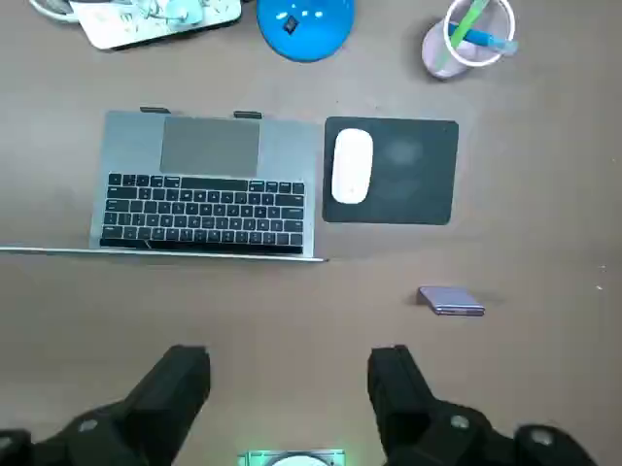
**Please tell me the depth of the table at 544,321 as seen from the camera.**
65.2 cm

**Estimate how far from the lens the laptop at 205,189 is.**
52.6 cm

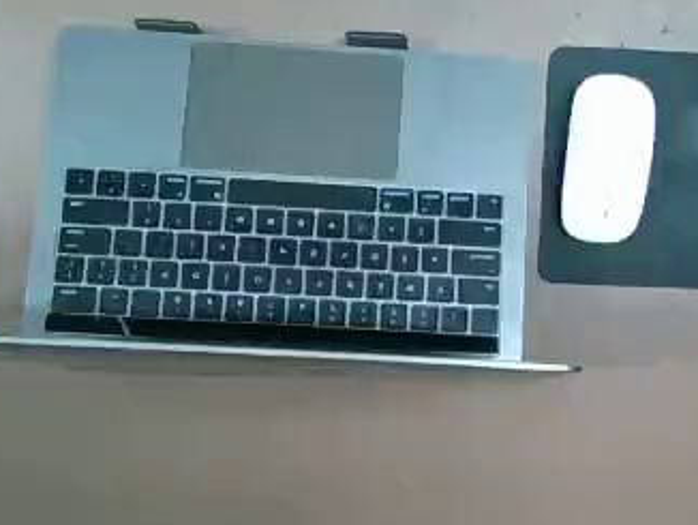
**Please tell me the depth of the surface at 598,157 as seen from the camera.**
54.0 cm

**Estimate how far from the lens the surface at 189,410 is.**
62.8 cm

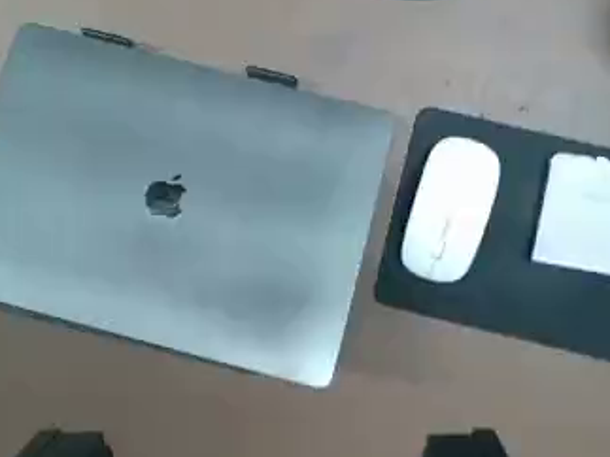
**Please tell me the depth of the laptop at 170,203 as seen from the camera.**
54.1 cm

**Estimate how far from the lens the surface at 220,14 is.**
57.4 cm

